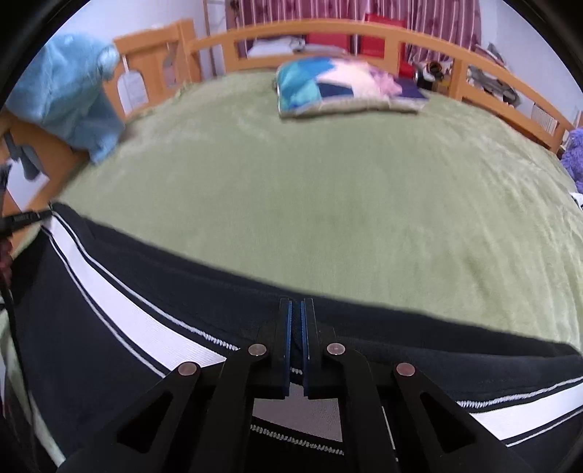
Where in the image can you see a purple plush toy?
(574,153)

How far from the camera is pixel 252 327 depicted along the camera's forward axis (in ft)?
0.450

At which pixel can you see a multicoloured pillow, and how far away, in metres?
(346, 87), 0.357 metres

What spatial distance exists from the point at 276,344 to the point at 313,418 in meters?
0.061

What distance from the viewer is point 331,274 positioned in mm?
178

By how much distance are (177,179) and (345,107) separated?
1.121ft

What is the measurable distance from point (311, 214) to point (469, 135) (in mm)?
504

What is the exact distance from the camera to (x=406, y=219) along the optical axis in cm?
21.3

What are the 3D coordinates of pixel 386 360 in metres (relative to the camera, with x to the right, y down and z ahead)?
(0.055, 0.069, 0.117)

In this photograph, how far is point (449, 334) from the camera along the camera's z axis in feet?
0.409

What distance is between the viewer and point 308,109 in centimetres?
36.4

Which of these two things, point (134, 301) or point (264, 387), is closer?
point (264, 387)

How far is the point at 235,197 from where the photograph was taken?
0.243 m

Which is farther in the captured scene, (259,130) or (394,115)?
(394,115)

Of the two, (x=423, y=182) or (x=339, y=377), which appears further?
(x=423, y=182)

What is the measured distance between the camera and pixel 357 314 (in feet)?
0.473

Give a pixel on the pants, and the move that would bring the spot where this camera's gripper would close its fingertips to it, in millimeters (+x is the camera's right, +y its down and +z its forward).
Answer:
(146, 291), offset (-127, 0, 27)

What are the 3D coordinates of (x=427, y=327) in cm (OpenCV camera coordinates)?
(9.2, 5.6, 13.1)

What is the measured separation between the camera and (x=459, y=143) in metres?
0.341

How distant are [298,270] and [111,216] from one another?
0.954 feet

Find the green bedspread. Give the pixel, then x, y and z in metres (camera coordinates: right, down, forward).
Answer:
(346, 193), at (0.056, -0.060, 0.239)
